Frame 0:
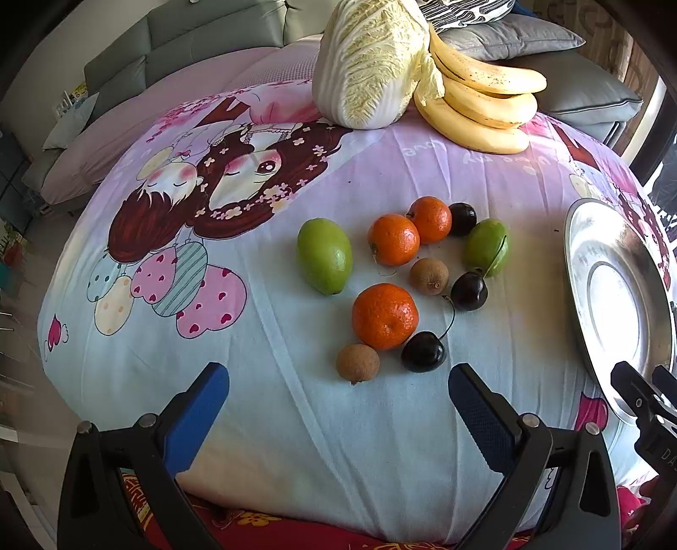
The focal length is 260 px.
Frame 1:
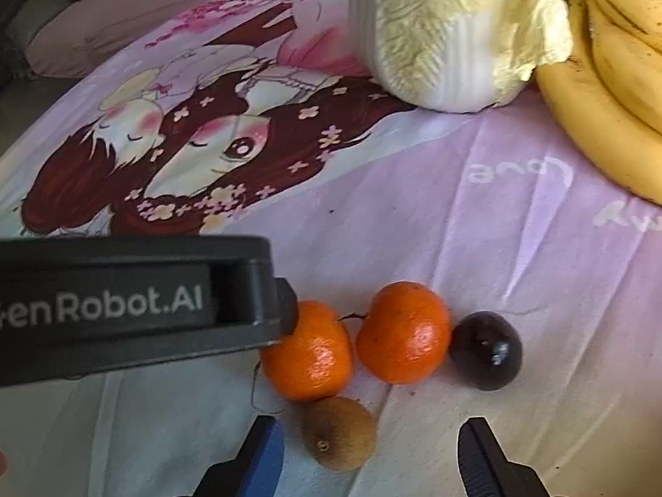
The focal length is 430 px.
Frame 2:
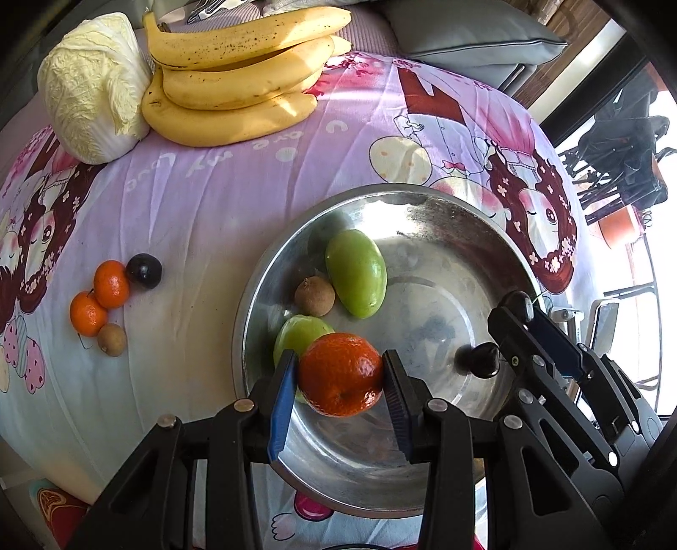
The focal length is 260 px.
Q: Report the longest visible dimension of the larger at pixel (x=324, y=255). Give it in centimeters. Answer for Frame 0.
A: It comes to about 5.3 centimeters.
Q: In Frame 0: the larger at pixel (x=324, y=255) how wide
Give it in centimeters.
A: Roughly 3.6 centimeters.
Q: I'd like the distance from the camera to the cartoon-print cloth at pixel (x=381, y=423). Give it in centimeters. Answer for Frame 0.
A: It's about 14.4 centimeters away.
